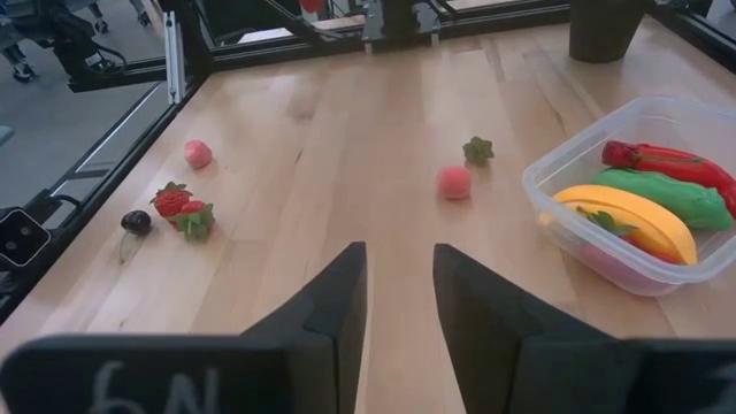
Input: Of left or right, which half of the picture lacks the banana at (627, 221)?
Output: left
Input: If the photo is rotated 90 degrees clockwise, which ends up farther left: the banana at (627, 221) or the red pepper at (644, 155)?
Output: the banana
